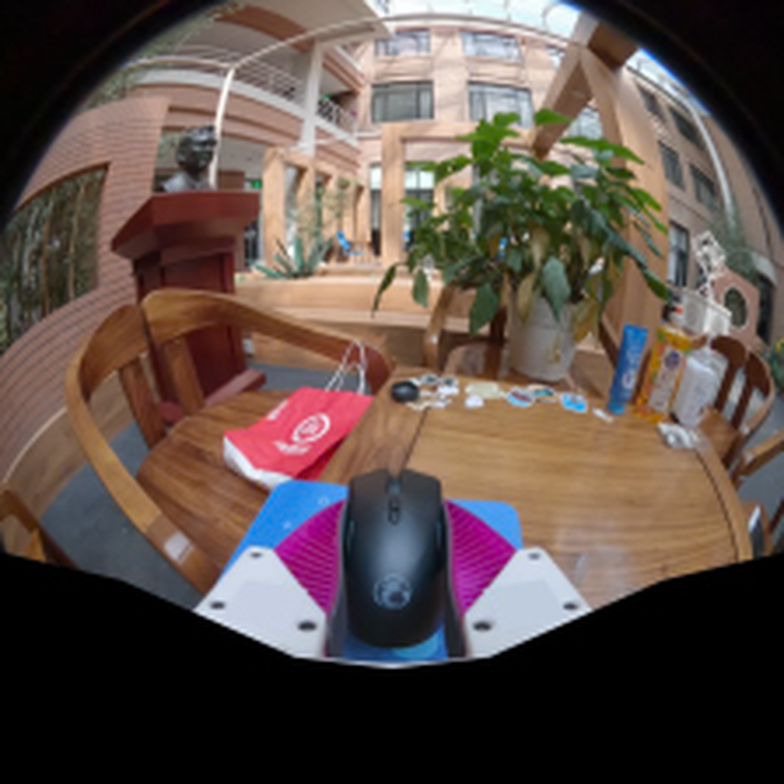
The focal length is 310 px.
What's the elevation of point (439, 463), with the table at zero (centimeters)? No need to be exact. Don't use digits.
Zero centimetres
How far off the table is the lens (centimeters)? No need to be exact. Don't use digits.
Twenty-four centimetres
